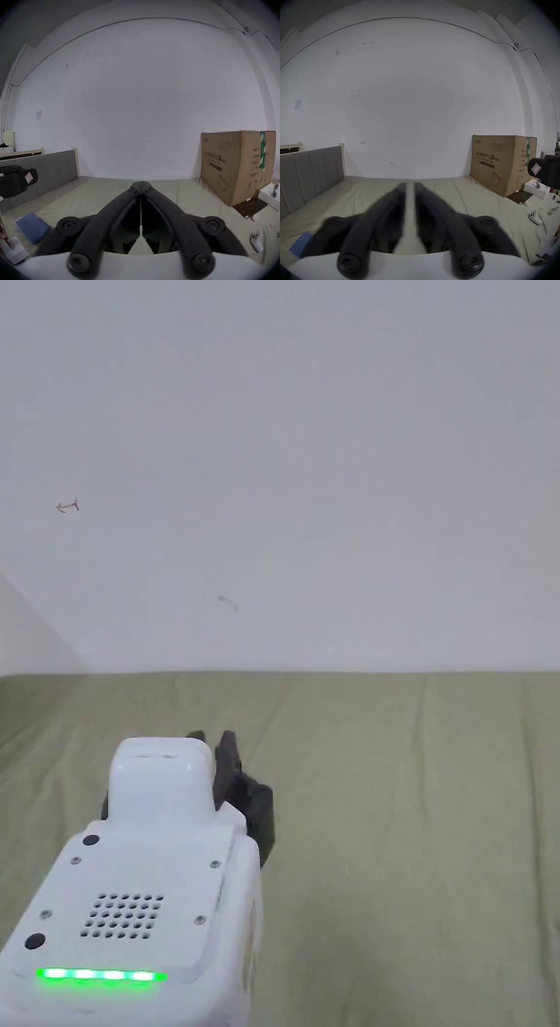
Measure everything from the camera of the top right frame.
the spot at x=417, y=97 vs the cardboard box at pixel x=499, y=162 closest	The cardboard box at pixel x=499, y=162.
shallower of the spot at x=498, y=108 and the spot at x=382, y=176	The spot at x=382, y=176.
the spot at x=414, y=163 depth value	107.5 cm.
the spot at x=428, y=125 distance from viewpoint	108.4 cm.
